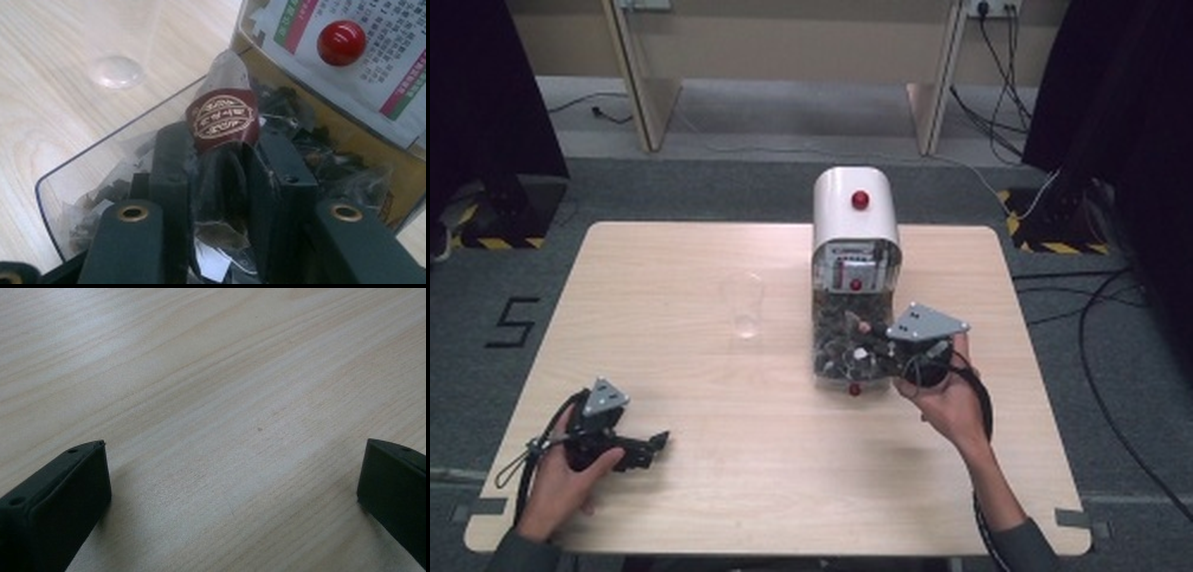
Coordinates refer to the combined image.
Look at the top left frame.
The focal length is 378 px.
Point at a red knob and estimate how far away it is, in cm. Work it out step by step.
Pixel: (341, 42)
Endpoints: (325, 28), (357, 59)
Apparent size = sqrt((357 - 325)^2 + (59 - 28)^2) = 45 px
True size ≈ 1.7 cm
Distance = focal length * true size / apparent size = 378 * 1.7 / 45 = 14.3 cm
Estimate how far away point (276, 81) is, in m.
0.21
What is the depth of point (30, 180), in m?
0.24
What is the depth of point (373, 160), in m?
0.20
